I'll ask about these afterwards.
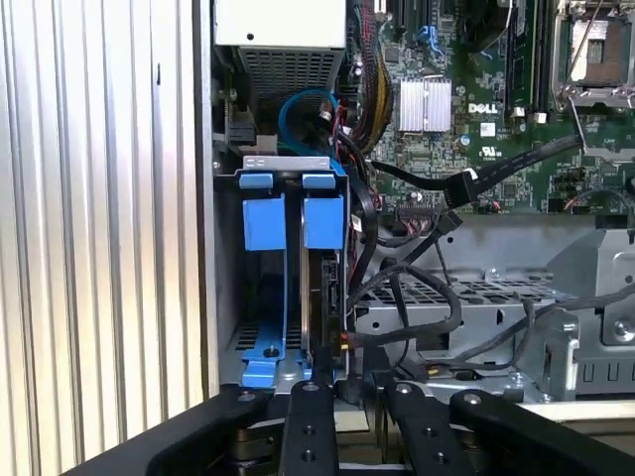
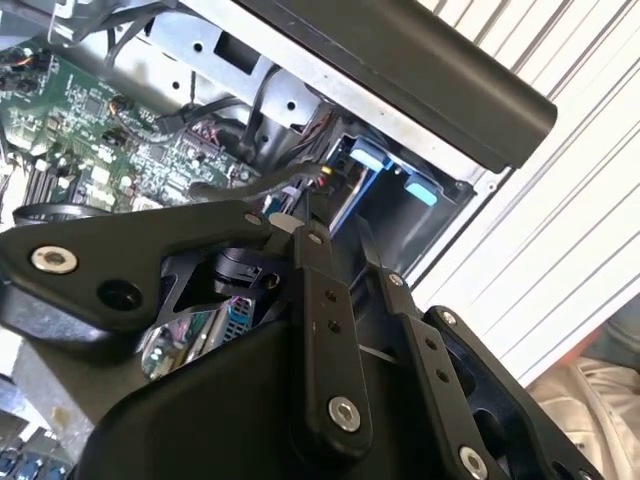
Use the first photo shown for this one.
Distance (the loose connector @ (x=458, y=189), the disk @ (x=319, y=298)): 9.1 cm
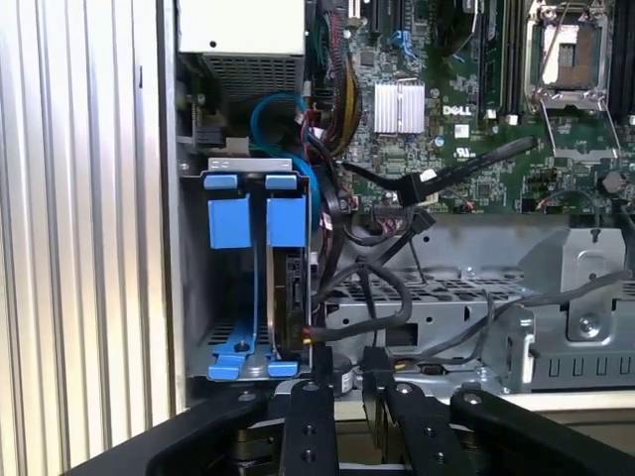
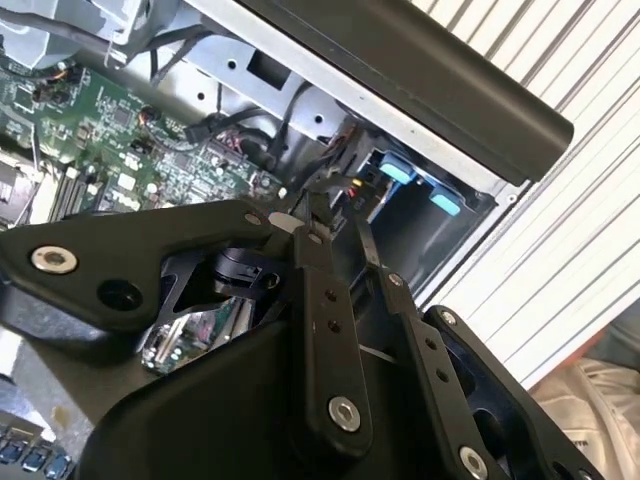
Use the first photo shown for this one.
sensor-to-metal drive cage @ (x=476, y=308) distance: 27.4 cm
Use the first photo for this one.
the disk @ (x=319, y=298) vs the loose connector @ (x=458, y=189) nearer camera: the loose connector
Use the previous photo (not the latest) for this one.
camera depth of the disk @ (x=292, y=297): 22.1 cm
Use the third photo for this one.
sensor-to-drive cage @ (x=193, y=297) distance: 24.1 cm
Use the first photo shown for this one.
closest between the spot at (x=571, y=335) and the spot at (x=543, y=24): the spot at (x=571, y=335)
